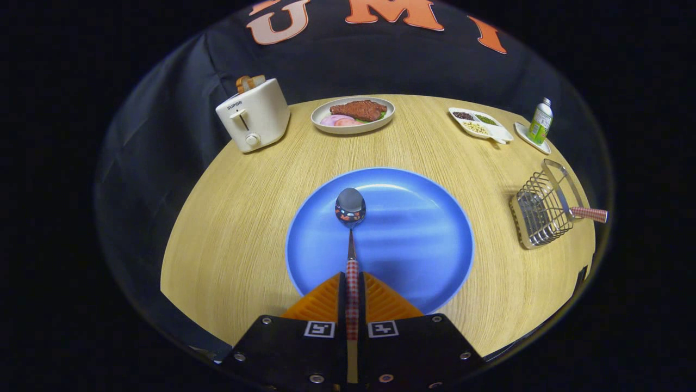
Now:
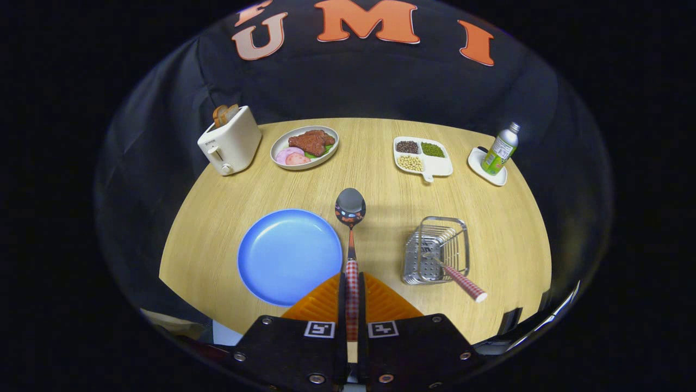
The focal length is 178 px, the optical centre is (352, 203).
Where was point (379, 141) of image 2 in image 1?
[432, 111]
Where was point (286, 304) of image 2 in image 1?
hidden
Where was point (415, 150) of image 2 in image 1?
[472, 119]
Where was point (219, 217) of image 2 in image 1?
[243, 198]
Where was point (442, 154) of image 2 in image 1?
[496, 124]
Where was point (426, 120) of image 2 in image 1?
[460, 99]
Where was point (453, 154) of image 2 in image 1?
[504, 125]
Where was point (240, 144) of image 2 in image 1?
[271, 109]
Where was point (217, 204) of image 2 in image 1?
[240, 184]
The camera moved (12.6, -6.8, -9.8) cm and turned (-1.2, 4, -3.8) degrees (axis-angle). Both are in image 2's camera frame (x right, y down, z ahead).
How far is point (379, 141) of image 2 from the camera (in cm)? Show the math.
Same point in image 1: (432, 111)
Lens distortion: too large to triangulate
Estimated depth ≈ 48.9 cm
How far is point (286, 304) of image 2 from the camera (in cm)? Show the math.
Same point in image 1: hidden, so can't triangulate
Estimated depth ≈ 23.1 cm
